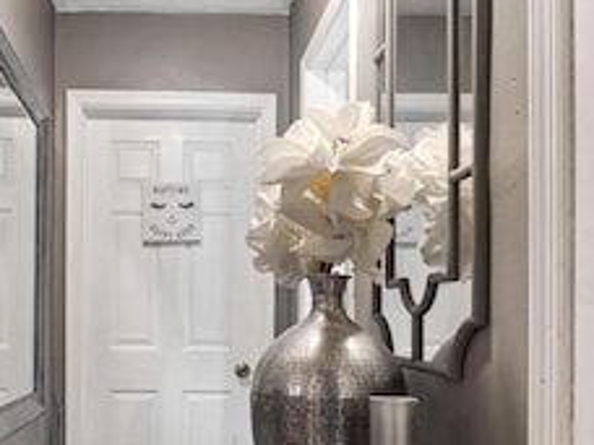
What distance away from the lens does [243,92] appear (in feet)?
12.0

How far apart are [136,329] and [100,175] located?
673 millimetres

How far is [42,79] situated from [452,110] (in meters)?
2.16

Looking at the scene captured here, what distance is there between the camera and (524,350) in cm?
121

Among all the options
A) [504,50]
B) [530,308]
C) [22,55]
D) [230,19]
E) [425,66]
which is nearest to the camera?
[530,308]

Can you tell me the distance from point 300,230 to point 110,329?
2.24 m

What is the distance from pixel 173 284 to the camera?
3.63 m

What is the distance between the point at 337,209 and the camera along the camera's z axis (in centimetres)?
143

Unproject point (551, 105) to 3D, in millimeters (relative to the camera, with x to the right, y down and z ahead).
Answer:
(303, -138, 1118)

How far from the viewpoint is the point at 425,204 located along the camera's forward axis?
5.27 feet

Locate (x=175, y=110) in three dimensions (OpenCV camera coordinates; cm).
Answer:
(-52, -47, 365)

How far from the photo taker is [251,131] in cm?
371

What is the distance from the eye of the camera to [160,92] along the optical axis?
3605 mm

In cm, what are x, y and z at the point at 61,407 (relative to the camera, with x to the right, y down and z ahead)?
(-99, 77, 342)

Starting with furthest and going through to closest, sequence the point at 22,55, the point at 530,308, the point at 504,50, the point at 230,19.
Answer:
the point at 230,19
the point at 22,55
the point at 504,50
the point at 530,308

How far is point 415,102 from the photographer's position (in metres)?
1.79

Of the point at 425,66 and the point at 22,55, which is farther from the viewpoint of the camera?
the point at 22,55

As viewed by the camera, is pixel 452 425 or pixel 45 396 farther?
pixel 45 396

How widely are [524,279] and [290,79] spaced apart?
249cm

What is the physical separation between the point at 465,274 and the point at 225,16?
2.51 m

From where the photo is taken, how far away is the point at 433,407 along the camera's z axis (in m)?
1.62

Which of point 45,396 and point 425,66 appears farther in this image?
point 45,396

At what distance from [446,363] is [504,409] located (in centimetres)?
22
